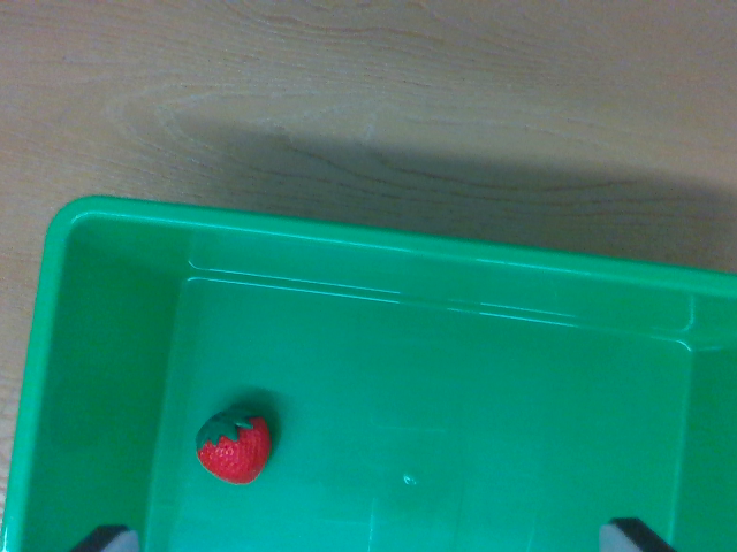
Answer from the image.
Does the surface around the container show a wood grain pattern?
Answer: Yes, it does.
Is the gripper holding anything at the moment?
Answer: No, nothing visible.
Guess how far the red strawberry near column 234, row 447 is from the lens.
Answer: Its depth is about 0.432 m.
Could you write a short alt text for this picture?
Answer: A single red strawberry with a green cap sits in a green plastic bin on a wooden surface.
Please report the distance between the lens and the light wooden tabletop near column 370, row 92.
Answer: Close to 0.483 m.
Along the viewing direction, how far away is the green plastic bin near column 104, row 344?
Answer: About 0.402 m.
